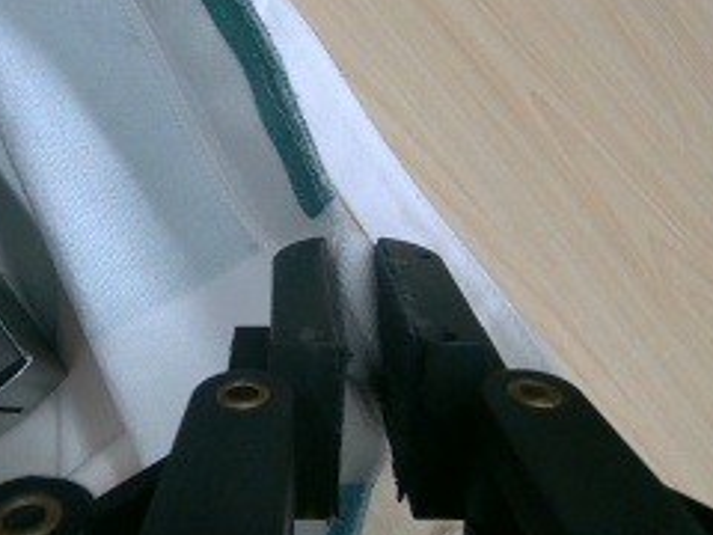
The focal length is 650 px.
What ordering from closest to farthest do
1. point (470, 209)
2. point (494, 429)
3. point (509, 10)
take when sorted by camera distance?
1. point (494, 429)
2. point (470, 209)
3. point (509, 10)

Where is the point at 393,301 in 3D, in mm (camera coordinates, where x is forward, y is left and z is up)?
(94, -5, -5)

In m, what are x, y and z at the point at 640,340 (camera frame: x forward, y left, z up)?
(0.249, -0.104, -0.027)

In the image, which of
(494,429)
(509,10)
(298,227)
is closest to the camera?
(494,429)

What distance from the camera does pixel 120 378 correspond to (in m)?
0.154

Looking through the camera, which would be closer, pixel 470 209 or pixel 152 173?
pixel 152 173

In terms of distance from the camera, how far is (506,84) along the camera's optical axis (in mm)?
261

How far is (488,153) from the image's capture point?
249 millimetres

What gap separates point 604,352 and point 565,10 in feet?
0.479

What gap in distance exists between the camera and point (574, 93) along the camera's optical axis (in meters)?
0.271

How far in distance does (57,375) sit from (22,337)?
33 millimetres

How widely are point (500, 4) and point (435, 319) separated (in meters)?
0.222

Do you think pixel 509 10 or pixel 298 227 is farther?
pixel 509 10

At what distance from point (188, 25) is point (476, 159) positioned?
0.443 feet

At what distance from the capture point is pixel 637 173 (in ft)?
0.888

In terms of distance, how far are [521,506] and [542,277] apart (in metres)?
0.187

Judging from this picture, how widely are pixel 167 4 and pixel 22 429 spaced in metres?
0.117

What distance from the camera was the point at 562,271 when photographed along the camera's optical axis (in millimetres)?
246

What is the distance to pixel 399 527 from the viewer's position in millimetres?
200

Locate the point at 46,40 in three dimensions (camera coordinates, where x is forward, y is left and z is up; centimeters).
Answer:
(15.7, 8.0, 5.8)

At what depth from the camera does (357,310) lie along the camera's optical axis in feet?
0.370

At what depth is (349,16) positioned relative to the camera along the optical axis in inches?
9.58

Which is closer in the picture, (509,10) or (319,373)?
(319,373)
